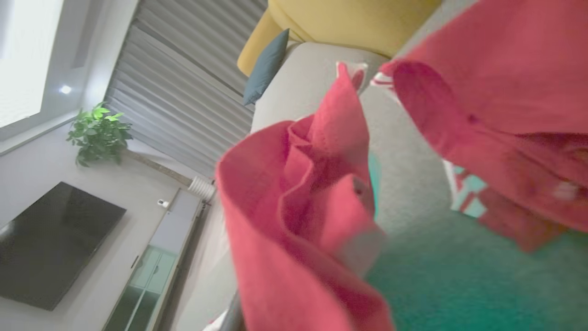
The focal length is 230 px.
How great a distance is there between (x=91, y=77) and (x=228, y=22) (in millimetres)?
2180

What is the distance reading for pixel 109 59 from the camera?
3.11 metres

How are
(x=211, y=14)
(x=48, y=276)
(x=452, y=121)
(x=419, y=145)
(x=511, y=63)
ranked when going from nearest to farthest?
1. (x=511, y=63)
2. (x=452, y=121)
3. (x=419, y=145)
4. (x=48, y=276)
5. (x=211, y=14)

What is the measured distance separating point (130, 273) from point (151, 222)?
3.200 ft

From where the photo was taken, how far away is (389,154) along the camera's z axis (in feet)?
0.65

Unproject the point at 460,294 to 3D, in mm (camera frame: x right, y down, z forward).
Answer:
(84, 56, 111)

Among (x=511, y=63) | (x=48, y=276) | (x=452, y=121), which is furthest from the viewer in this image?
(x=48, y=276)

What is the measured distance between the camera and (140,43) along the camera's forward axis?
3075 millimetres

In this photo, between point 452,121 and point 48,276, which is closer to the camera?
point 452,121

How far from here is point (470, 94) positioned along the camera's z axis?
124mm

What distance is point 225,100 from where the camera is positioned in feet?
11.85

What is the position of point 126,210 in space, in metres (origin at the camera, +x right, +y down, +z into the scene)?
(-2.075, 0.325, 2.747)

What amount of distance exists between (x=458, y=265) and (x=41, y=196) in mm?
3489

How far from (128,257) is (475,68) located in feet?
10.12

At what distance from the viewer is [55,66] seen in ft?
8.27

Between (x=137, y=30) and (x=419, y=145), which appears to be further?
(x=137, y=30)

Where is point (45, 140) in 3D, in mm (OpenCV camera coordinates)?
(-3154, -544, 2712)

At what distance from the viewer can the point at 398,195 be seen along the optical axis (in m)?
0.17

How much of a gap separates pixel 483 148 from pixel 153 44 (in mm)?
4126

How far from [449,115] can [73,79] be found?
4429 millimetres

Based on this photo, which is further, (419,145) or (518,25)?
(419,145)

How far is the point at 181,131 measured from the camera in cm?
380.8

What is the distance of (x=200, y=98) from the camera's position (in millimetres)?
3552
